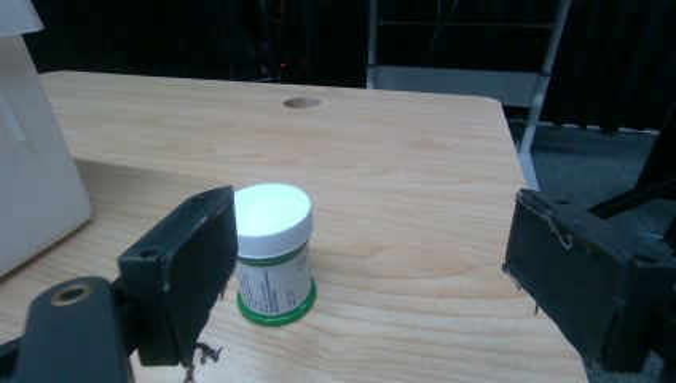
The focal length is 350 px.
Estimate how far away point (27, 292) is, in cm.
18.0
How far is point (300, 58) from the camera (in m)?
1.835
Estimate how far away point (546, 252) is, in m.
0.081
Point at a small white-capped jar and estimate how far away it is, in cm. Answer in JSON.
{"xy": [273, 254], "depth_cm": 13.9}
